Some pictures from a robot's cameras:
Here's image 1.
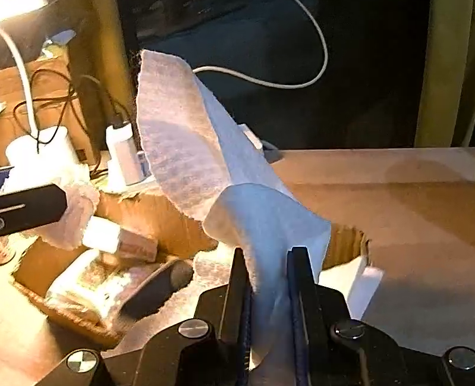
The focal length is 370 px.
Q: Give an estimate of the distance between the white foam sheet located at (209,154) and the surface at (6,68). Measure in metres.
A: 0.410 meters
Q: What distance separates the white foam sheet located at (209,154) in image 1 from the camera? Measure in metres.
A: 0.112 meters
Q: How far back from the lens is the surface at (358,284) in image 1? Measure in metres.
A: 0.190 meters
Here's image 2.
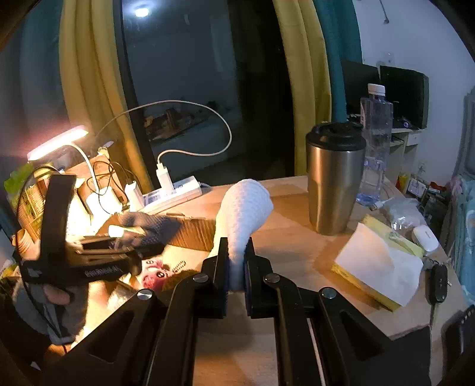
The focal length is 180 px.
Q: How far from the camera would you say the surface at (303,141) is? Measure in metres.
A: 0.764 meters
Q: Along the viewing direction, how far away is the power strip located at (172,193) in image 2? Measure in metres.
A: 0.428 meters
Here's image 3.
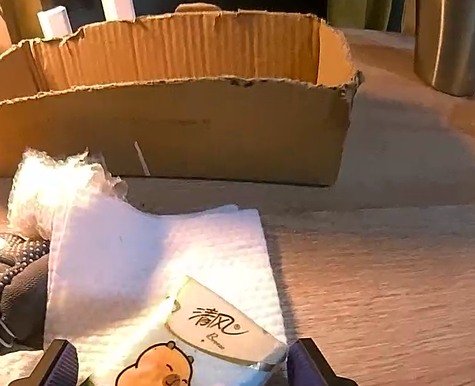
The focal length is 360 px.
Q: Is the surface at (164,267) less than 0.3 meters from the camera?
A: yes
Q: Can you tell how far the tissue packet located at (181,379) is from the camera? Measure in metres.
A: 0.097 meters
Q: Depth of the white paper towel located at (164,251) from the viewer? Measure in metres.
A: 0.166 meters
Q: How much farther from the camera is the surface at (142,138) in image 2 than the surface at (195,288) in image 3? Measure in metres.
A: 0.503 meters
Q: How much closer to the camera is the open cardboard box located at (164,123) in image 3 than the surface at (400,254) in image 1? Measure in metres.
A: 0.129 meters
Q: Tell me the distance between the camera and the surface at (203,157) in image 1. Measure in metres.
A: 0.113 meters
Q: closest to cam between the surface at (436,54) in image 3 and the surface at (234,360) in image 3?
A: the surface at (234,360) in image 3
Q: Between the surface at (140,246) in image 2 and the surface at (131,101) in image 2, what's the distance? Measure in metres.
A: 0.650 meters
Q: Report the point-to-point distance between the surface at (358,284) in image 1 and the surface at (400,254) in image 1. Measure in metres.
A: 0.143 meters
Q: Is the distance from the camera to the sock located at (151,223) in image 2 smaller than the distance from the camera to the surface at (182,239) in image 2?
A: yes
